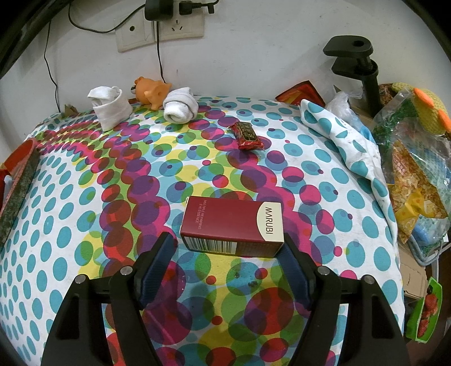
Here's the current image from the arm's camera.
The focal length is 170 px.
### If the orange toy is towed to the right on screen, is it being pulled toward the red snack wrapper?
yes

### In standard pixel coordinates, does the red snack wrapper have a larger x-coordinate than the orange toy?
yes

